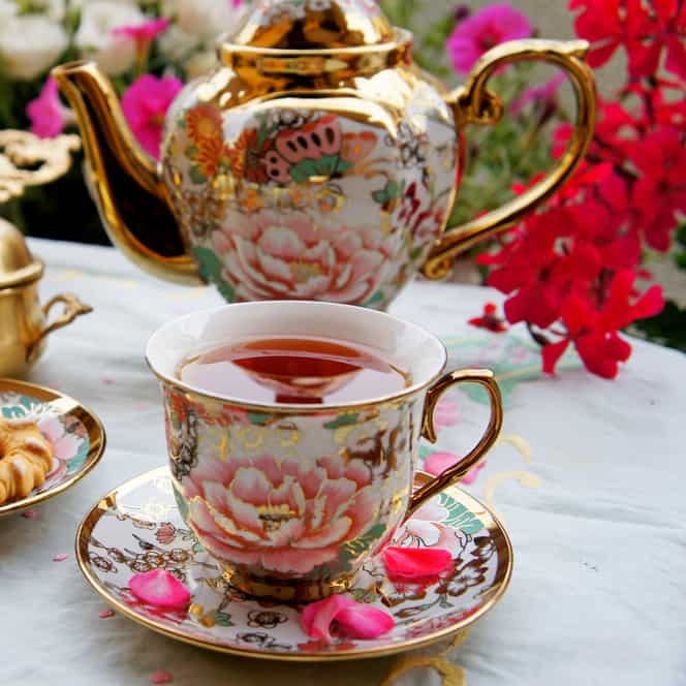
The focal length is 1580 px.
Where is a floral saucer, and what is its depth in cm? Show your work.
Pixel: (278, 625)
Edge pixels: (80, 566), (504, 588)
Size in pixels = √((504 - 80)² + (588 - 566)²) = 425 px
Actual size ≈ 14.3 cm
Distance = focal length · actual size / size in pixels = 1580 · 14.3 / 425 = 53.2 cm
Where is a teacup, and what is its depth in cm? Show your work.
Pixel: (304, 453)
Edge pixels: (177, 499), (490, 375)
Size in pixels = √((490 - 177)² + (499 - 375)²) = 337 px
Actual size ≈ 11.1 cm
Distance = focal length · actual size / size in pixels = 1580 · 11.1 / 337 = 52.0 cm
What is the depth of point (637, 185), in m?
0.735
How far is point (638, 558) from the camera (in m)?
0.567
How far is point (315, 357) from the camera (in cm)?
55.3
